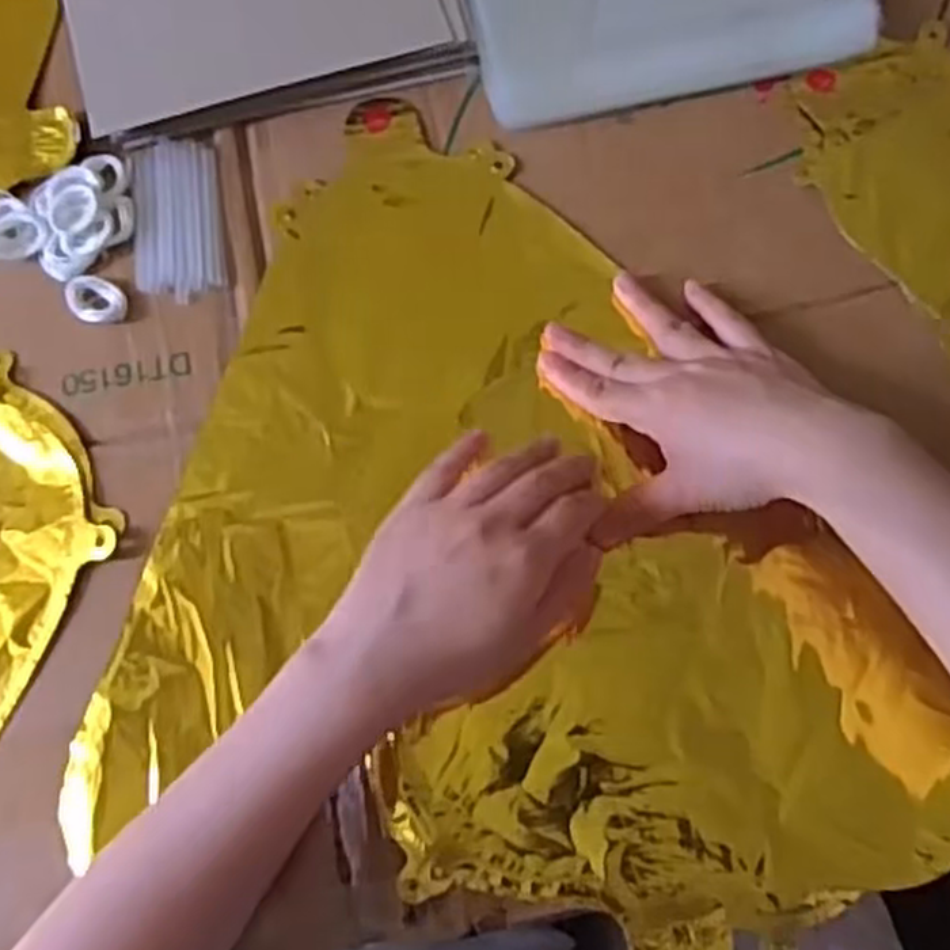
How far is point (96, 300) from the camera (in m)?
0.516
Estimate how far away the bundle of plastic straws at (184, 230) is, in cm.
53.2
